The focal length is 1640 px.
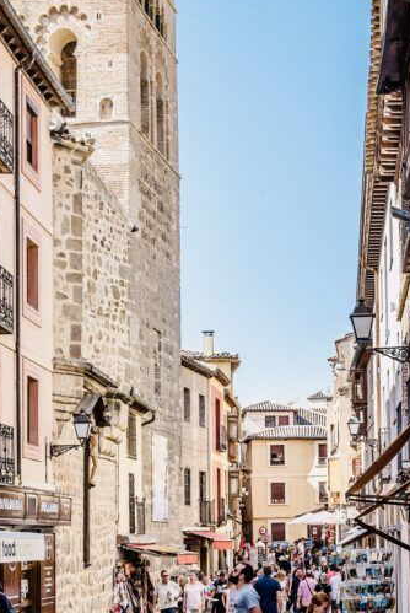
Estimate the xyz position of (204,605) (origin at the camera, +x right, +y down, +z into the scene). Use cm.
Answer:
(-2, 698, 3862)

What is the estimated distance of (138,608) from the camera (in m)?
40.6

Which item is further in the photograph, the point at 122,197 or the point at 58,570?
the point at 122,197

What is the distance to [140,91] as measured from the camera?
183 ft

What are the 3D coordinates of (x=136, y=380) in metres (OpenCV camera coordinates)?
(-2.13, 2.30, 51.37)

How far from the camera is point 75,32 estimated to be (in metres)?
54.0

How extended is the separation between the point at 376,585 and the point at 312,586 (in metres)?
20.3

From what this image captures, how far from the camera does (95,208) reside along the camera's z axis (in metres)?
37.1

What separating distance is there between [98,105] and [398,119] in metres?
33.6

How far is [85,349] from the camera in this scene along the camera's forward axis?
118ft

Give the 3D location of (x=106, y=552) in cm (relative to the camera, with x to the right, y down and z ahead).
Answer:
(-226, 560, 3760)

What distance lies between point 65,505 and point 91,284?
629 cm

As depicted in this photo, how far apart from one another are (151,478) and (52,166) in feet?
57.5

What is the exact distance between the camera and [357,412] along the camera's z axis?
5946 cm

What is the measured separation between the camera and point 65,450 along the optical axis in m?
32.4

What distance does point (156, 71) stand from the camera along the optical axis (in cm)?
5842

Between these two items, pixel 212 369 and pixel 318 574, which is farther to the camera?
pixel 212 369

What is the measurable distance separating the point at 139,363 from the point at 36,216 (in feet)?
69.1

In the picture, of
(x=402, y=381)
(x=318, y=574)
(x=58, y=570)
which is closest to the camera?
(x=402, y=381)

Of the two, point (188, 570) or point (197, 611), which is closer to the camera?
point (197, 611)

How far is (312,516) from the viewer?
47453mm

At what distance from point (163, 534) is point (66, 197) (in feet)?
64.8

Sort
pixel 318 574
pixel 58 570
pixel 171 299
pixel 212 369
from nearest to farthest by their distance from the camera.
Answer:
pixel 58 570, pixel 318 574, pixel 171 299, pixel 212 369
